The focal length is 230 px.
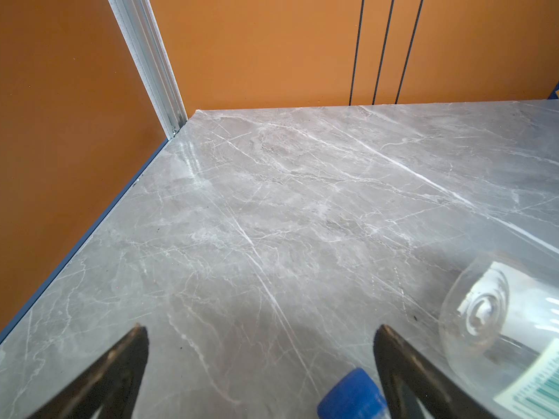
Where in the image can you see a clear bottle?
[515,345]

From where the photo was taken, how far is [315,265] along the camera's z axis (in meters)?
0.21

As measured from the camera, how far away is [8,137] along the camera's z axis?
22.1cm

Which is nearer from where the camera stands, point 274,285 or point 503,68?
point 274,285

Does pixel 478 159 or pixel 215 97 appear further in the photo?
pixel 215 97

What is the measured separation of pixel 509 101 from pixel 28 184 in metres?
0.64

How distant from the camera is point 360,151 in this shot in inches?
12.43

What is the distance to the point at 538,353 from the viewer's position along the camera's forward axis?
0.330 feet

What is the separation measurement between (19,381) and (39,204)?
0.18 m

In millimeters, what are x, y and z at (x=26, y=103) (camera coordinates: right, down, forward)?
(-278, -108, 233)

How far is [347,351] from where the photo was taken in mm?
164

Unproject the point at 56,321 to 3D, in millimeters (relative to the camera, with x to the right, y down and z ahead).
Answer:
(-192, 90, 188)

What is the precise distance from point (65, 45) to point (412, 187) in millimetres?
441

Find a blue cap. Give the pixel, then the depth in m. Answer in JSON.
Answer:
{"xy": [352, 395], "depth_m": 0.115}

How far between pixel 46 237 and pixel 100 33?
0.27 metres

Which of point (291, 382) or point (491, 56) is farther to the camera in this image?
point (491, 56)

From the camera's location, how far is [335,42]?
359mm

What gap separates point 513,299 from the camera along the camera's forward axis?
119mm

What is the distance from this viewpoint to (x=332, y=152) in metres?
0.32
